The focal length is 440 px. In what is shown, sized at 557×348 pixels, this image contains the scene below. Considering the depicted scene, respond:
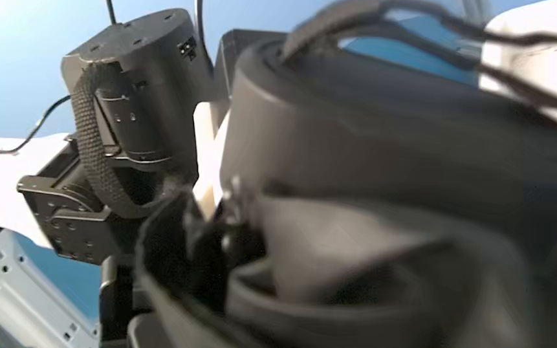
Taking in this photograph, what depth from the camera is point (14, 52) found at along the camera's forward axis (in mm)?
652

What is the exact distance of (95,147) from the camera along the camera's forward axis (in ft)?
0.683

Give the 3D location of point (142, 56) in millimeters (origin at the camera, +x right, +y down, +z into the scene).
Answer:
(-60, -48, 182)

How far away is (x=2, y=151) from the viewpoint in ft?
0.950

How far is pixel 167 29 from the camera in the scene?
0.188 metres

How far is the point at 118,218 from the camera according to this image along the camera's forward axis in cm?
23.5

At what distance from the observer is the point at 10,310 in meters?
0.431

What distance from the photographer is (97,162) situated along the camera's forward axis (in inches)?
8.40

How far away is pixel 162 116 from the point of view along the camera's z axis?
0.645 ft

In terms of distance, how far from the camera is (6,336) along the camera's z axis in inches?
17.56

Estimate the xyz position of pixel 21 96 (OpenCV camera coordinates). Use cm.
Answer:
(-43.5, -12.2, 68.5)

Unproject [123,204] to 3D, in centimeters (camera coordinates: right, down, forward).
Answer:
(-8.3, 1.5, 22.7)
